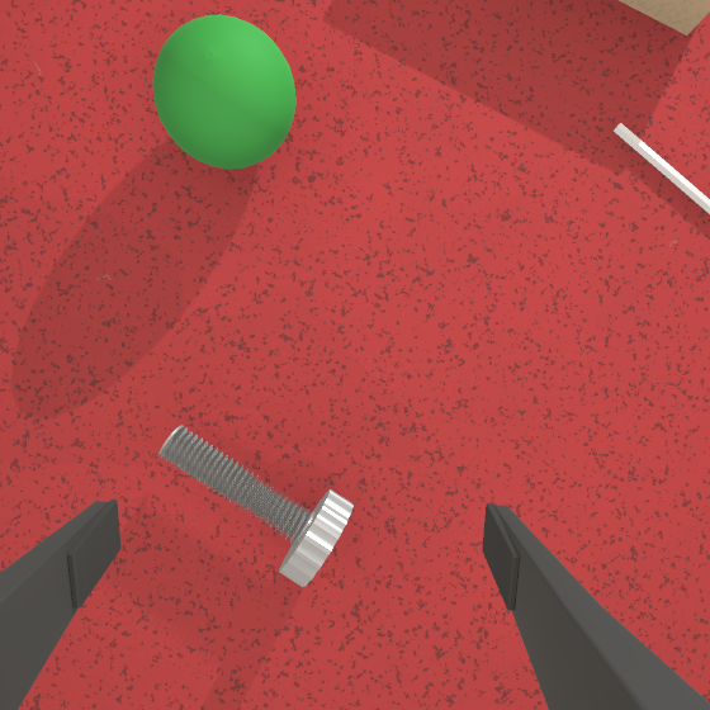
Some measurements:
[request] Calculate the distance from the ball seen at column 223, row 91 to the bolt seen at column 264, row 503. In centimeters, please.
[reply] 11.9 cm
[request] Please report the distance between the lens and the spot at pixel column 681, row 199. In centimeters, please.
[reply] 19.4 cm
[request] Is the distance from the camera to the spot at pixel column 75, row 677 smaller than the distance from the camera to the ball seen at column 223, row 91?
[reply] No
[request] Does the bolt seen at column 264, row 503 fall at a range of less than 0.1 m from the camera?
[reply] No
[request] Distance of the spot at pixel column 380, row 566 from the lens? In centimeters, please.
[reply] 18.7 cm
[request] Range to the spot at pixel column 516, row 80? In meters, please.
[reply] 0.196 m
